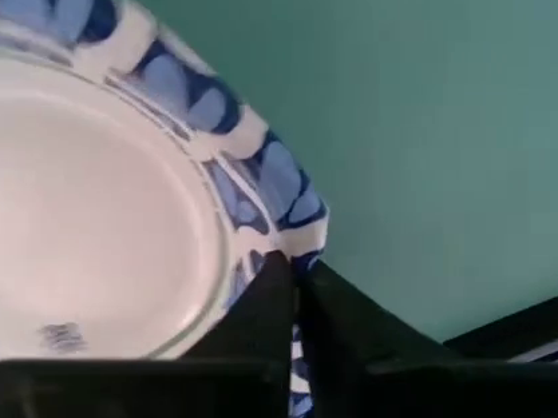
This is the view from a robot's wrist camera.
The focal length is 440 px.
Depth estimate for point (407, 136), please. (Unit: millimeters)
149
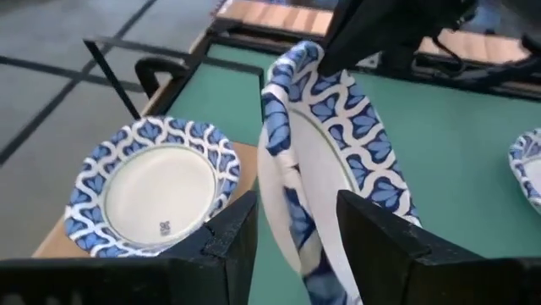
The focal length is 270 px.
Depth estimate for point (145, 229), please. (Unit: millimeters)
289
